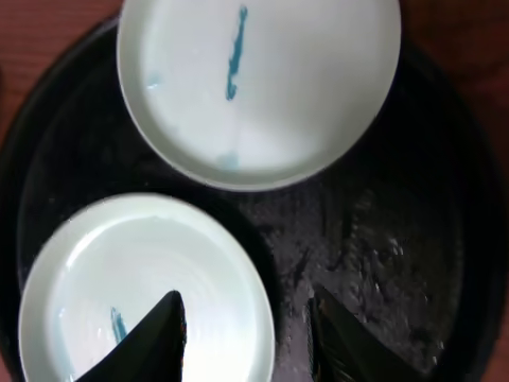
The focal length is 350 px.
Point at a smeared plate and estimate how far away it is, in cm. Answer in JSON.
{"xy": [139, 247], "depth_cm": 25.1}
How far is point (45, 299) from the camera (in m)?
0.25
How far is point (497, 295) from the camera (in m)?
0.20
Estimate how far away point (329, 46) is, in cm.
22.2
